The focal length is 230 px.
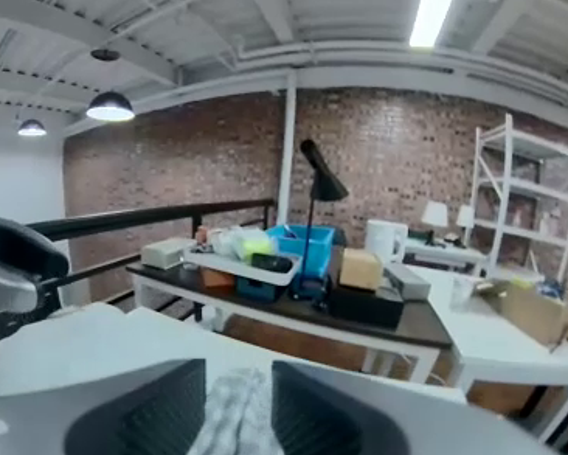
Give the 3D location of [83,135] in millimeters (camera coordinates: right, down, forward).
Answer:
(-4433, -2242, 3993)

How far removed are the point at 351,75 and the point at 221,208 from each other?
7.282 feet

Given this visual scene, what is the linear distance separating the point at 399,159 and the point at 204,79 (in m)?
2.894

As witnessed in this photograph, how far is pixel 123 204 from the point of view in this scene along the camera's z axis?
380.2 centimetres

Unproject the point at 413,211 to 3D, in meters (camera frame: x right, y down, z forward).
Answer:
(1.460, -0.188, 2.577)

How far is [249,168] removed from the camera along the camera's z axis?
3042 mm

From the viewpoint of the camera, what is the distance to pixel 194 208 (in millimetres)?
1416

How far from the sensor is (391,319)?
0.627 metres

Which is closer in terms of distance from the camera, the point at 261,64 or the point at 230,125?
the point at 261,64

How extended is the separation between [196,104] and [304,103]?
5.268 ft

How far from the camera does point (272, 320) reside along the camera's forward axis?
0.701 meters

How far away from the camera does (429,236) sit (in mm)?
1934

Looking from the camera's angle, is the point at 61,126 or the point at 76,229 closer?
the point at 76,229

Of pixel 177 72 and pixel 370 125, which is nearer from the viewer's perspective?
pixel 370 125

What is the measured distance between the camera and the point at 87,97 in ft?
10.558

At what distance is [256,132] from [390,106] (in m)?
1.624

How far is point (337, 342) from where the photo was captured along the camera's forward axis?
1.721 metres

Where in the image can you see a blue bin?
[304, 247]
